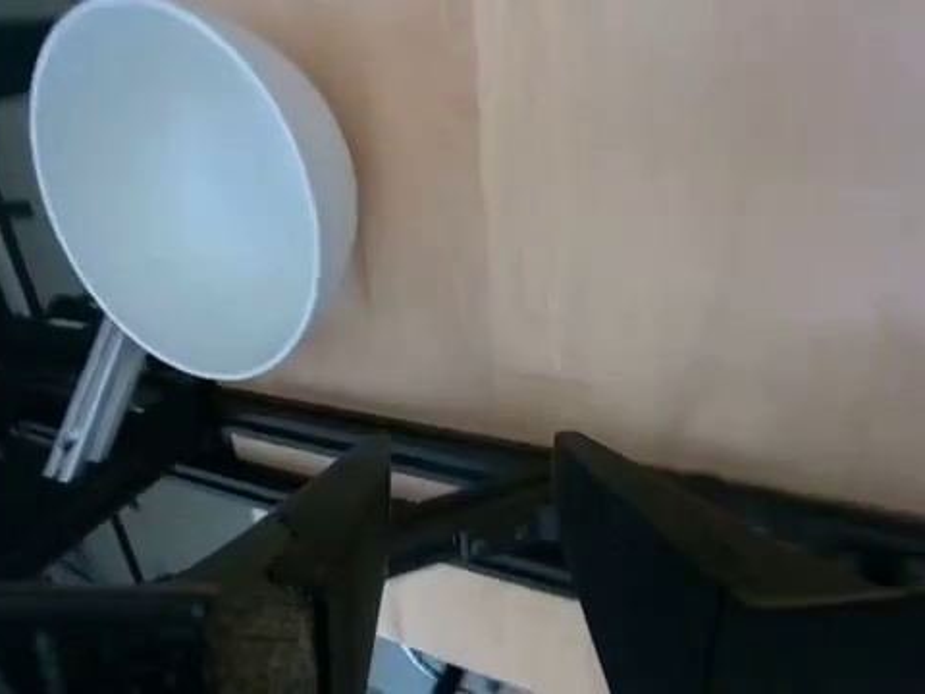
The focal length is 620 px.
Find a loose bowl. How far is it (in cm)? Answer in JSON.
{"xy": [185, 201], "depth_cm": 31.5}
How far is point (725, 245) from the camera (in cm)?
22.6
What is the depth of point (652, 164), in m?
0.23
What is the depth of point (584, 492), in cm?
8.8
